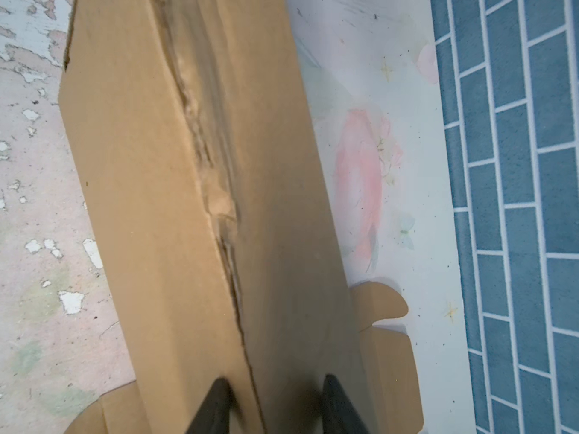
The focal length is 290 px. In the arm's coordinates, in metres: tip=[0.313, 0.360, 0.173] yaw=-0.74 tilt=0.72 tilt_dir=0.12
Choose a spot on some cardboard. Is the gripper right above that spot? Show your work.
Cardboard: pixel (182, 101)
Where the gripper would land: (267, 392)
Gap right in the image ≈ -0.030 m
Gap up in the image ≈ 0.079 m
Image right, in the arm's axes = (cos(yaw), sin(yaw)) = (cos(-0.74), sin(-0.74)) = (0.738, -0.674)
Image up, in the arm's axes = (-sin(yaw), cos(yaw)) = (0.674, 0.738)
Move = gap right × image right + gap up × image up = -0.030 × (0.738, -0.674) + 0.079 × (0.674, 0.738) = (0.031, 0.079) m
Target = tip + move = (0.313, 0.360) + (0.031, 0.079) = (0.344, 0.439) m
Length of the move = √(0.031² + 0.079²) = 0.085 m
Lined up (within 0.02 m)? 0.085 ≥ 0.02, so no
